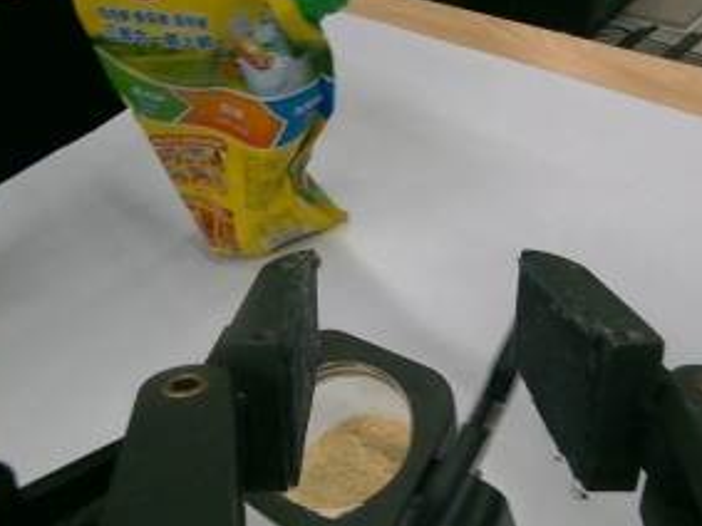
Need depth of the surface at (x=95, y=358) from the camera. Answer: Around 35.7 cm.
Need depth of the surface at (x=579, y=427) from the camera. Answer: Around 7.7 cm.
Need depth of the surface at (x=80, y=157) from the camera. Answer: Around 52.8 cm.
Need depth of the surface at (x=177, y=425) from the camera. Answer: Around 6.5 cm.
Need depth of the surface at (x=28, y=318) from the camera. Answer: Around 39.8 cm.
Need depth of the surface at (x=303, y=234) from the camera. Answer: Around 36.8 cm.
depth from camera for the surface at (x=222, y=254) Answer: The camera is 37.8 cm from the surface at (x=222, y=254).
